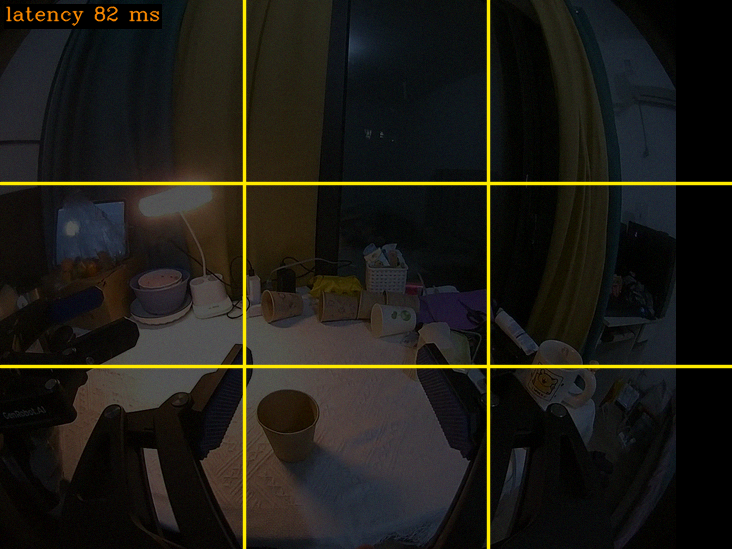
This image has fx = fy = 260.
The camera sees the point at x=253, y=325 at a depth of twenty-two inches.
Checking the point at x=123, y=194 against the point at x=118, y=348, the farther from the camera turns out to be the point at x=123, y=194.
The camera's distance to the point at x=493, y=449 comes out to two inches.
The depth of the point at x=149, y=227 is twenty-two inches.
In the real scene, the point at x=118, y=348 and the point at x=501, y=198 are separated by fifty inches, point to point.
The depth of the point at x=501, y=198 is thirty-seven inches.
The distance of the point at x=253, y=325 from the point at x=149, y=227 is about sixteen inches.
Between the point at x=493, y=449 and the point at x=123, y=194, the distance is thirty-three inches.
